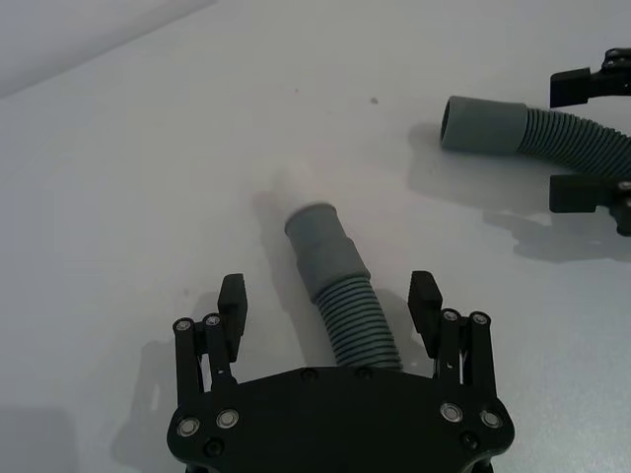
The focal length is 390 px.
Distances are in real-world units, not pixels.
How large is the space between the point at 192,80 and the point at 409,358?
205mm

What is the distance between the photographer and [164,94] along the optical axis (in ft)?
0.776

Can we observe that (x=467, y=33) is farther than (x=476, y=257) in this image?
Yes

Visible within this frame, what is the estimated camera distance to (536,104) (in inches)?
9.81

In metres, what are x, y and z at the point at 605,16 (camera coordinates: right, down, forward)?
(0.248, -0.189, 0.328)

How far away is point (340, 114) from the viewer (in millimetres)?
228

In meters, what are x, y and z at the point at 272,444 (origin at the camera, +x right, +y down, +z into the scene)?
(-0.010, 0.049, 0.091)

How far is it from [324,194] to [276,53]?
120 mm

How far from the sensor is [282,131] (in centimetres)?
22.0

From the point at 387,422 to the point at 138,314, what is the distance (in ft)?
0.398

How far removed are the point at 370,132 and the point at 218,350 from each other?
0.487 ft

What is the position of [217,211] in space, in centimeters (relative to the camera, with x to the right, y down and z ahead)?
(-4.9, -1.4, 19.6)

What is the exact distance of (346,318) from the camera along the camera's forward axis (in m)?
0.148

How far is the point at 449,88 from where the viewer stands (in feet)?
0.824

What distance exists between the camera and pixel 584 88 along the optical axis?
191 mm

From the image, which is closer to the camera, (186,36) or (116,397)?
(116,397)

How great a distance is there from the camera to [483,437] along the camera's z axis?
0.304ft

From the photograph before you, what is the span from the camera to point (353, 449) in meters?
0.088

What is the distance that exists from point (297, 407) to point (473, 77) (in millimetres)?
249

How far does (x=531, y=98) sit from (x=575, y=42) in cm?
9.6

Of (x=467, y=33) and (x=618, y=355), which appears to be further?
(x=467, y=33)
